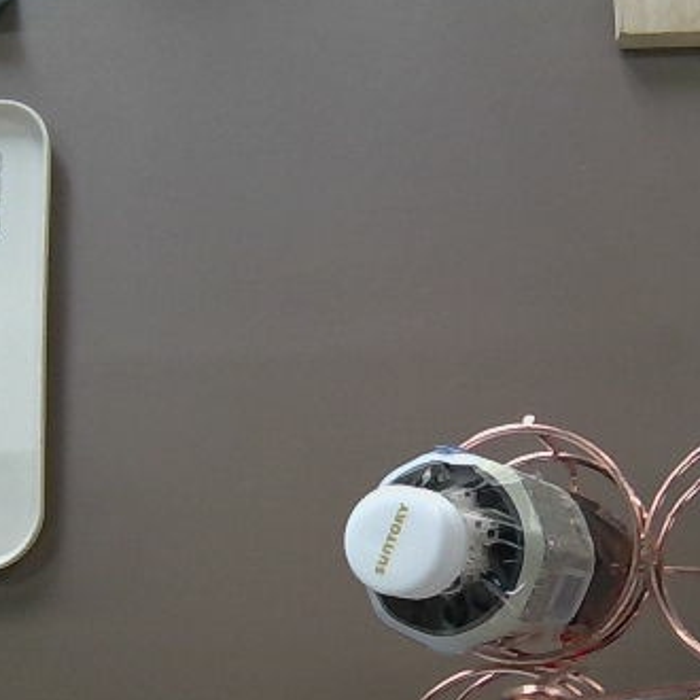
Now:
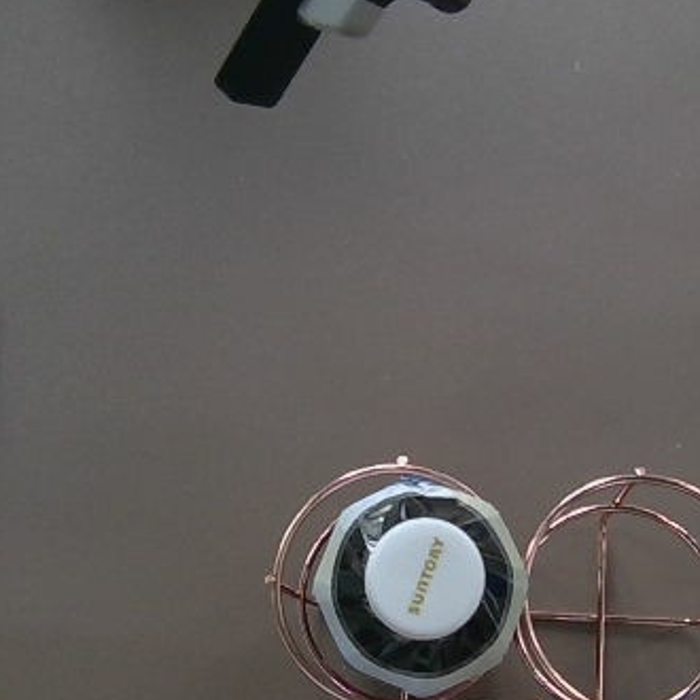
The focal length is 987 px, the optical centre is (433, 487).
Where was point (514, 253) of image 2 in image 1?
[444, 49]
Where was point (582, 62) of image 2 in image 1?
out of view
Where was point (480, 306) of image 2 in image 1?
[423, 90]
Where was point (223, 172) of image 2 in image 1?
[220, 22]
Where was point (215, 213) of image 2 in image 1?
[217, 51]
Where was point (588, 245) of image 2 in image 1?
[498, 36]
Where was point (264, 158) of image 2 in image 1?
[248, 8]
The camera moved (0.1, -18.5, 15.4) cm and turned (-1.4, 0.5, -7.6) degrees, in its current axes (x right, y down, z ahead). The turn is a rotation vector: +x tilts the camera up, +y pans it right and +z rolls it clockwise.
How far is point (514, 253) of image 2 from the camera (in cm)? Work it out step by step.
Match in image 1: (444, 49)
Lens distortion: small
Without the rotation = (444, 49) rotated by (1.4, -0.5, 7.6) degrees = (496, 25)
Shift in y = 25 - 253 = -228 px
Pixels from centre = 25 - 487 = -462 px
Depth = (focal length · move down - pixels from centre · move ahead) / shift = (987 · (-18.5) - (-462) · 15.4) / (-228) = (-18259.5 - (-7114.8)) / (-228) = -11144.7 / (-228) = 48.9 cm
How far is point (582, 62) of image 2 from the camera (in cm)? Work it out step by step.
Match in image 1: out of view, so can't triangulate
Estimated depth ≈ 50.8 cm
